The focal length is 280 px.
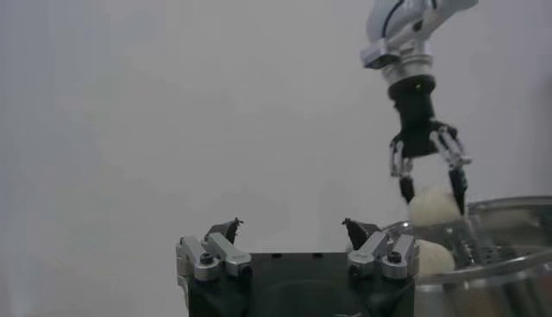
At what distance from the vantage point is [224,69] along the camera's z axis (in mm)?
705

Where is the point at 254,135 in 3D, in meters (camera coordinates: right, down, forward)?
(-0.058, -0.059, 0.702)

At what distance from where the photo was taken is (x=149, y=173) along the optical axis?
2.184 ft

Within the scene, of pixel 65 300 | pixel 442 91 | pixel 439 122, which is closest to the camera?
pixel 439 122

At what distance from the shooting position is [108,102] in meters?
0.664

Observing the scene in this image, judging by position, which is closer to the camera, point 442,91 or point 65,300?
point 65,300

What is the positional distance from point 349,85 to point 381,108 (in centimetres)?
10.6

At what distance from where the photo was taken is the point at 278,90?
2.359ft

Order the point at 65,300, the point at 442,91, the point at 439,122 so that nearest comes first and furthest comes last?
the point at 439,122, the point at 65,300, the point at 442,91

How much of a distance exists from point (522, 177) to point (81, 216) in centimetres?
115.0

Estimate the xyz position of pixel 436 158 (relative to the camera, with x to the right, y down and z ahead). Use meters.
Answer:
(0.430, -0.005, 0.760)

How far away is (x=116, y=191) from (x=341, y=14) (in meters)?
0.726

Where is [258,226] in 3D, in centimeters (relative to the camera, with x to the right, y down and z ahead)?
(-4.6, 16.2, 68.3)

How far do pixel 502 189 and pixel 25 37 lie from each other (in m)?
1.260

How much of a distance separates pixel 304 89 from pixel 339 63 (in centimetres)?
12.2

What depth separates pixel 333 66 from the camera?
2.442 ft

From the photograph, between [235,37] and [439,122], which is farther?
[235,37]

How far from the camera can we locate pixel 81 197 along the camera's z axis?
0.645m

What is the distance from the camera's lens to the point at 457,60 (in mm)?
809

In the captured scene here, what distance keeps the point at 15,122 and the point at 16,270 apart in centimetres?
33.0

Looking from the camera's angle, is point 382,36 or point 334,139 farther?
point 334,139

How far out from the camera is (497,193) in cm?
77.1

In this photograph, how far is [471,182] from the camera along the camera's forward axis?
765 millimetres
